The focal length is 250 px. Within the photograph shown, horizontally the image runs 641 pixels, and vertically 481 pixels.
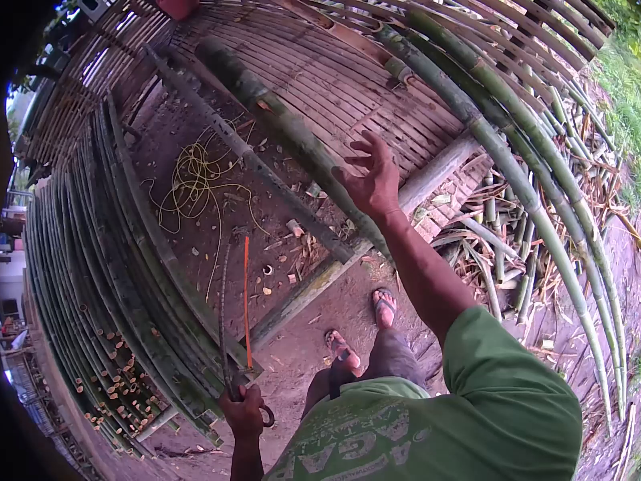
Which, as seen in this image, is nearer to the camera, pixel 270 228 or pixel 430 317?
pixel 430 317

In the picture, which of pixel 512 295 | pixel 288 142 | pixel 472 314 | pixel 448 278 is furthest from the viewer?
pixel 512 295

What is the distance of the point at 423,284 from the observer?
1.064 feet

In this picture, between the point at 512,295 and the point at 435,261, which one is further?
the point at 512,295

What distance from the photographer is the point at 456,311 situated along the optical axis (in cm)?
29.5

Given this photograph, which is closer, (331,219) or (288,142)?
(288,142)

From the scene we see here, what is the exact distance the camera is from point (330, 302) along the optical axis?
1262 millimetres

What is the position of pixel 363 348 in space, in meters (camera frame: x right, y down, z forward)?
(0.217, 0.577, 1.217)

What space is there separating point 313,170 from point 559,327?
5.859 ft

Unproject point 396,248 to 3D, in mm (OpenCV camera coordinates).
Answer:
(112, 12, 355)

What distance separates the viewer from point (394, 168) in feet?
1.143

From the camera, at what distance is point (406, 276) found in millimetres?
351

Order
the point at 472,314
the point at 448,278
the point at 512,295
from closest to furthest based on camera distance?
the point at 472,314 → the point at 448,278 → the point at 512,295

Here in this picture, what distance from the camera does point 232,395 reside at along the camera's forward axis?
0.328m

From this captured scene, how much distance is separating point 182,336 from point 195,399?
21.9 centimetres

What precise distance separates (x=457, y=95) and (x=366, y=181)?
395 mm

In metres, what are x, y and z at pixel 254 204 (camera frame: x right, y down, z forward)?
(-0.373, -0.198, 1.342)

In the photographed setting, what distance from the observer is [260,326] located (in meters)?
0.686

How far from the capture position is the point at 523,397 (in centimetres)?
12.4

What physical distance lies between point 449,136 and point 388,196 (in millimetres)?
444

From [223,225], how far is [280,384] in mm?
966

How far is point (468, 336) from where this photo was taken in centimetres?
23.9

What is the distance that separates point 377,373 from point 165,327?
73.6 centimetres
